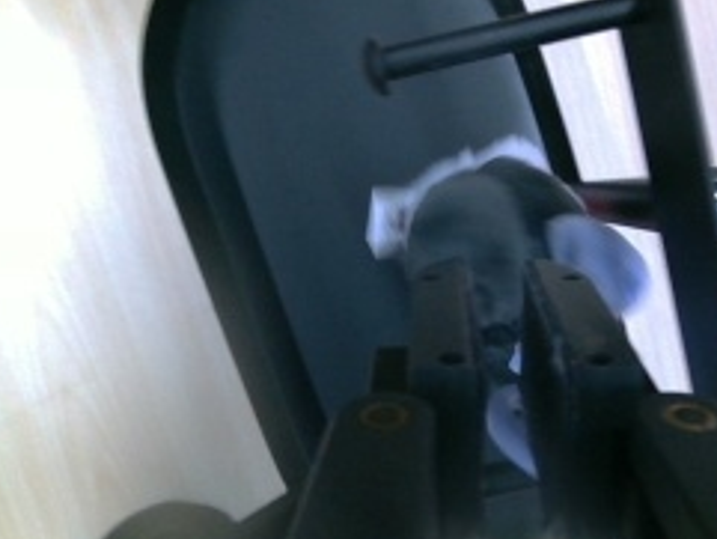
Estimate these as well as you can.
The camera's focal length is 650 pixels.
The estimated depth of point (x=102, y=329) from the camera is 12.2 inches.
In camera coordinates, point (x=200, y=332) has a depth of 11.9 inches.
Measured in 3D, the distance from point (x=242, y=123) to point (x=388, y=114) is 2.5 inches.
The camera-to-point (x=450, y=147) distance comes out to 10.7 inches.
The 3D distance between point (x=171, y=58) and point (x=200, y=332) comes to 4.7 inches.
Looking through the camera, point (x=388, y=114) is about 10.8 inches away.
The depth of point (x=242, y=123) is 11.2 inches.
